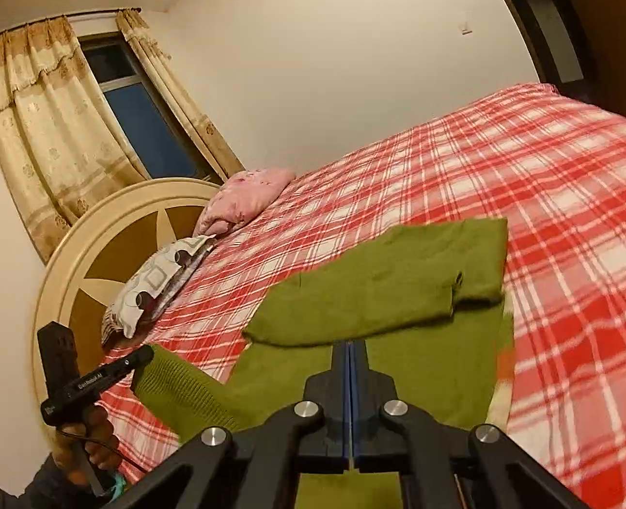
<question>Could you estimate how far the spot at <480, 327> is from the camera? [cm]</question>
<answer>It's about 26.0 cm away.</answer>
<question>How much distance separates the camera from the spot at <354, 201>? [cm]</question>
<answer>I'd estimate 80.6 cm.</answer>
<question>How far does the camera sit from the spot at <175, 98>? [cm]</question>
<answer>Looks like 169.0 cm.</answer>
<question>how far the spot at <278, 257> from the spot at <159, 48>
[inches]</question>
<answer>Around 82.9 in.</answer>
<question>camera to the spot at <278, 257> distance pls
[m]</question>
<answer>0.758 m.</answer>
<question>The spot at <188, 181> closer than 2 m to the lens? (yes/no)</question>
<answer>yes</answer>
